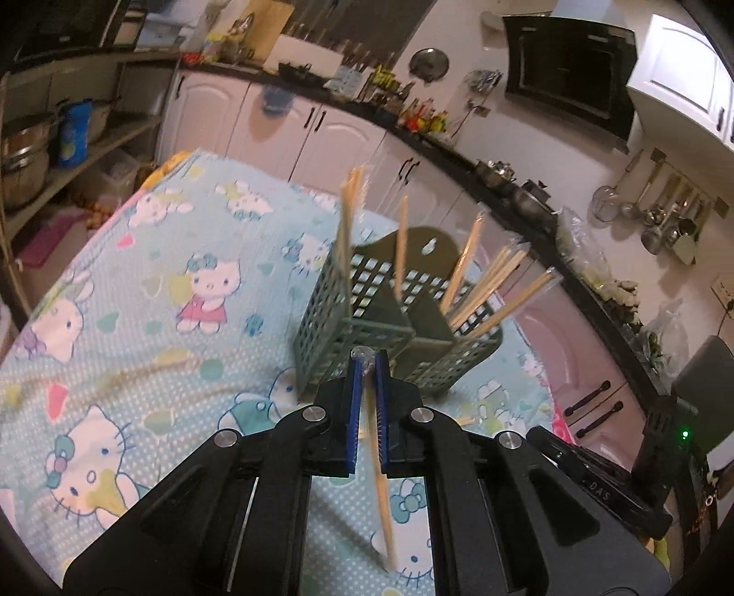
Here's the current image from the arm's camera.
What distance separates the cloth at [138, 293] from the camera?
22.1 centimetres
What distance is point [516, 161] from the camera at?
128.3 centimetres
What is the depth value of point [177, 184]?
37.3 centimetres
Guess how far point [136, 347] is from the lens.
18.5 centimetres
